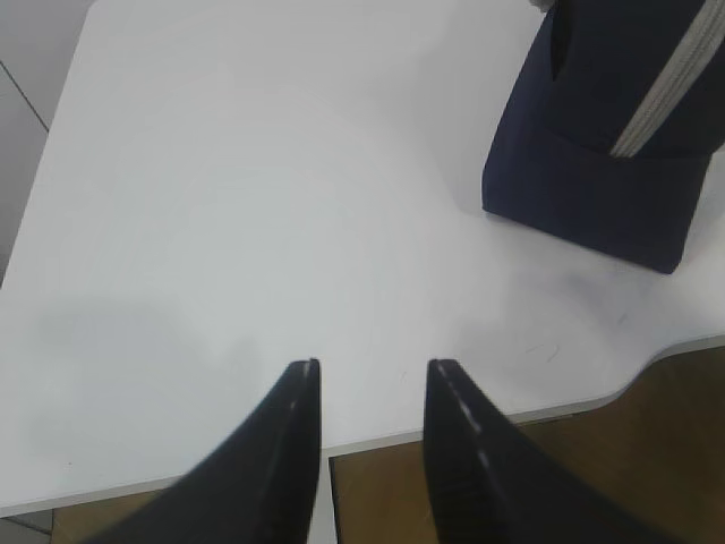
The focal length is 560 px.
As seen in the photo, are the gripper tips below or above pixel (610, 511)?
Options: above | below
above
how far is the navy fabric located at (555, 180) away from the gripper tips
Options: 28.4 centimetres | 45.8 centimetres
28.4 centimetres
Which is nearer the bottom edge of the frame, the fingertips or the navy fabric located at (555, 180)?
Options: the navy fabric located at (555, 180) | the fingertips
the fingertips
